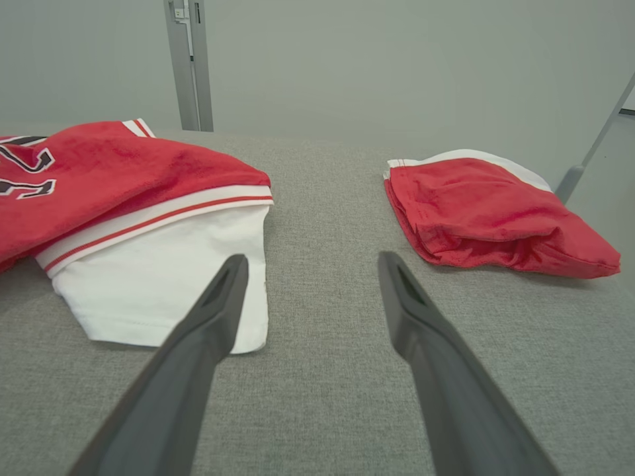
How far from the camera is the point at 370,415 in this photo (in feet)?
0.58

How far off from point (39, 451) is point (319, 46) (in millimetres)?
756

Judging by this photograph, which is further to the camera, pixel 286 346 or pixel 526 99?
pixel 526 99

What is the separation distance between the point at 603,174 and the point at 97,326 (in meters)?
2.22

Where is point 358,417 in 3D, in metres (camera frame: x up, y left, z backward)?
(-0.096, -0.022, -0.175)

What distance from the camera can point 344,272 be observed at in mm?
248

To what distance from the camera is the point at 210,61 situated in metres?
0.69

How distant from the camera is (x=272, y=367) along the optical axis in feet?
0.61

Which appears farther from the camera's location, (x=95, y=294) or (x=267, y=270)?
(x=267, y=270)

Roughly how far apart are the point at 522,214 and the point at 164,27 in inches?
28.63

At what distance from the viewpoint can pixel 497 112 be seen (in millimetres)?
786

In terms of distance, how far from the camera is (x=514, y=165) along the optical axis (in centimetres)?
35.6

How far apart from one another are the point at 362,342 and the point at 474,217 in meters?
0.14

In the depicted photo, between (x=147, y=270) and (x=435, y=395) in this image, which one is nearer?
(x=435, y=395)

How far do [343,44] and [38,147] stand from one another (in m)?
0.63

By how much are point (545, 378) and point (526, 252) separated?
0.10 meters

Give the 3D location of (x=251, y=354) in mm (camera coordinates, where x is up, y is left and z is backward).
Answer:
(-69, 39, -191)

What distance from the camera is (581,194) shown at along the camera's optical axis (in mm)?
1495

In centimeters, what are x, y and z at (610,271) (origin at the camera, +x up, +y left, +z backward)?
(-2.6, -23.0, -26.3)

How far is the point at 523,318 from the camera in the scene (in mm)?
240

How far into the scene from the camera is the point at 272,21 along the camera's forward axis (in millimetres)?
655

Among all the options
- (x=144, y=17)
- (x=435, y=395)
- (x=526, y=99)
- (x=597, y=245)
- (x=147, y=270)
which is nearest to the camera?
(x=435, y=395)

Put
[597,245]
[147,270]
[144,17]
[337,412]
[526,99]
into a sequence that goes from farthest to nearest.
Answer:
[526,99] → [144,17] → [597,245] → [147,270] → [337,412]
